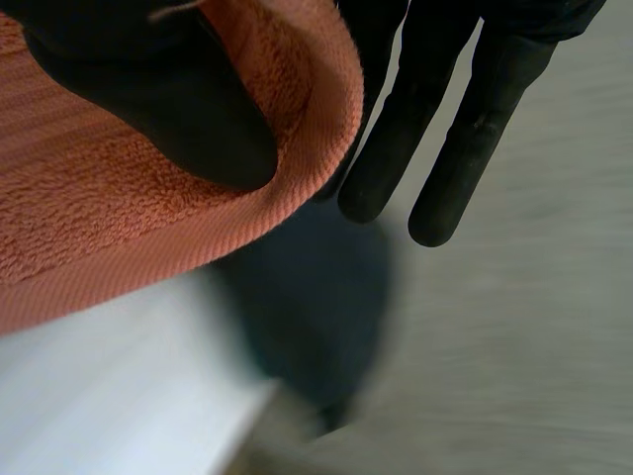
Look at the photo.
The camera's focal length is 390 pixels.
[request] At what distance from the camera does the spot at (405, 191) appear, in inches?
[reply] It's about 26.5 in away.
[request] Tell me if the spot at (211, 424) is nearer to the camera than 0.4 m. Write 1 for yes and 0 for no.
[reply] 1
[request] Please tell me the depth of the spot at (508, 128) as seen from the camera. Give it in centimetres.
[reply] About 57.1 cm.
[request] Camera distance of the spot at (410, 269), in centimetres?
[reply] About 73.9 cm from the camera.
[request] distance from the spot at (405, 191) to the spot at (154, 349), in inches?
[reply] About 20.0 in apart.
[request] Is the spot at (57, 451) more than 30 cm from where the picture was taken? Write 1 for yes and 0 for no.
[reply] 0
